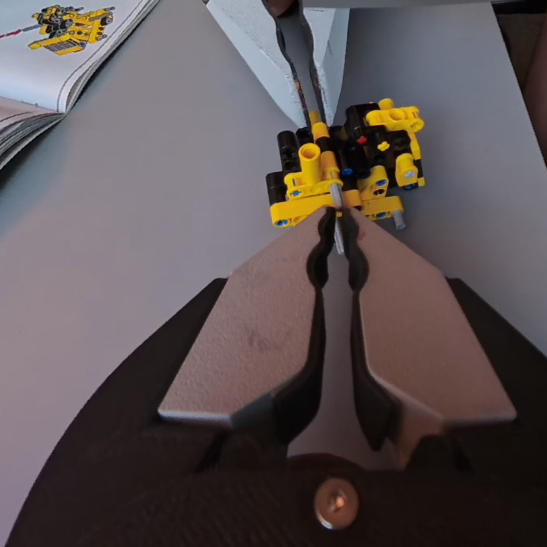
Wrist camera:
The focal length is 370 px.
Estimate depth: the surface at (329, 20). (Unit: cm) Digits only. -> 14.1
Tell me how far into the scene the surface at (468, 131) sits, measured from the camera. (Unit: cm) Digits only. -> 19.0
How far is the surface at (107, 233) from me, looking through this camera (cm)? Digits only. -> 20.1
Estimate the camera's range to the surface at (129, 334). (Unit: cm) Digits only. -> 18.0
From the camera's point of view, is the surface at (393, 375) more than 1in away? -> Yes.
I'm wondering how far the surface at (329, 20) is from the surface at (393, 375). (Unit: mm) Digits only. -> 142
